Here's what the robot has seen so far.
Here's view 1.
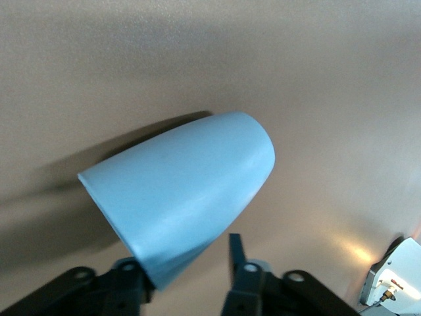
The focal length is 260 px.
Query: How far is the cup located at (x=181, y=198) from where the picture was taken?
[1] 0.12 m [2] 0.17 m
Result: [1] 0.12 m
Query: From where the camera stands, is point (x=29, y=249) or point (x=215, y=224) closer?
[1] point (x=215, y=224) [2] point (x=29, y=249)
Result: [1] point (x=215, y=224)
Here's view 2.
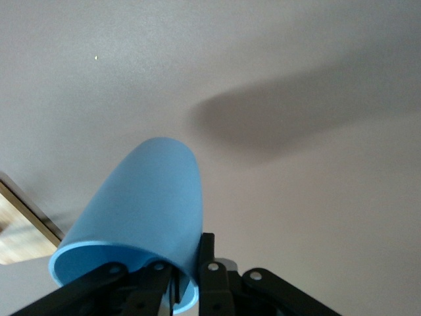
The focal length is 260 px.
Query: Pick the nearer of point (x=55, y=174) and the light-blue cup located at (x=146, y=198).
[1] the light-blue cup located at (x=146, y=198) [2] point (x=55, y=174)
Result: [1] the light-blue cup located at (x=146, y=198)
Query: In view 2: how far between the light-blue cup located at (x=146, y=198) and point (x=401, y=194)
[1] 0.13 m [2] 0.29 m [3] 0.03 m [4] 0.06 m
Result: [2] 0.29 m
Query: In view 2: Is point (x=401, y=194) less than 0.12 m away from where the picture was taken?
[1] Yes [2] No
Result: [2] No
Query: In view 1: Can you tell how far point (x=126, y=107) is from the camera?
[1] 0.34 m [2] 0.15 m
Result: [2] 0.15 m
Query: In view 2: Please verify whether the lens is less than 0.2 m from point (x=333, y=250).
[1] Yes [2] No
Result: [2] No
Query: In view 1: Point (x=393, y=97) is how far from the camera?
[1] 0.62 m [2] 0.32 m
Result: [2] 0.32 m
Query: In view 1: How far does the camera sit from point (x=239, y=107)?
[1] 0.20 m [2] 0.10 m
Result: [1] 0.20 m
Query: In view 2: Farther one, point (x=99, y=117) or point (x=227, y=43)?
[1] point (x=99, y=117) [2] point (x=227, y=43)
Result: [1] point (x=99, y=117)
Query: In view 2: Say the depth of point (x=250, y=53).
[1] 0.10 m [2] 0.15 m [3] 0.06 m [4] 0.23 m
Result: [4] 0.23 m
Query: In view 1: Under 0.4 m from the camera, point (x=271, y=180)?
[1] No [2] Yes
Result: [2] Yes
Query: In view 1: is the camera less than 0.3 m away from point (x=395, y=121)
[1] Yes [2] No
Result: [2] No
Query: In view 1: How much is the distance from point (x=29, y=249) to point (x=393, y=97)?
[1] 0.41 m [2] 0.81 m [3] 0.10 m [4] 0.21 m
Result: [1] 0.41 m
